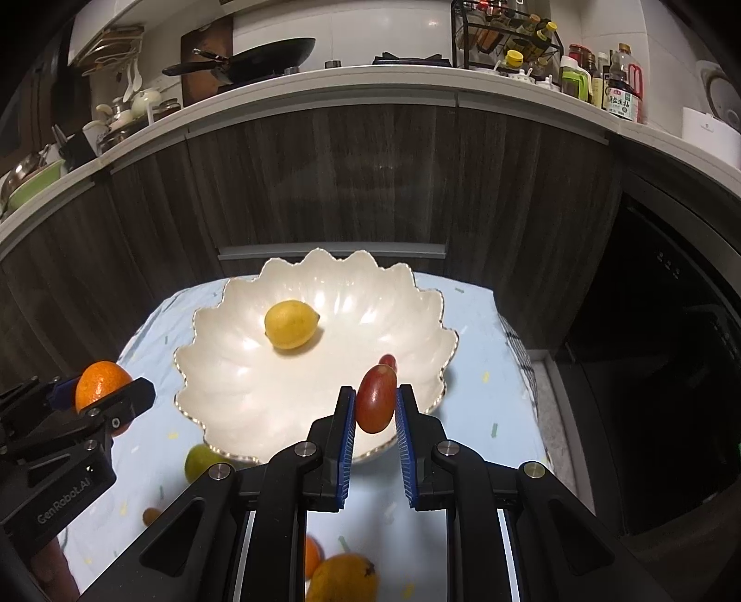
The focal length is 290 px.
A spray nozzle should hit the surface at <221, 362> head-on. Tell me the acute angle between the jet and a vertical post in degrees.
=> 52
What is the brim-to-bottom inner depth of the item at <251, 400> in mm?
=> 64
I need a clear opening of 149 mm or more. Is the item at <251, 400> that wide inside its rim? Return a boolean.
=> True
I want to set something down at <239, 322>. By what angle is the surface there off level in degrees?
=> 56
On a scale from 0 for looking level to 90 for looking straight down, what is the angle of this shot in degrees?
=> 39
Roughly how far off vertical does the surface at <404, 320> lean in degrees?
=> 44
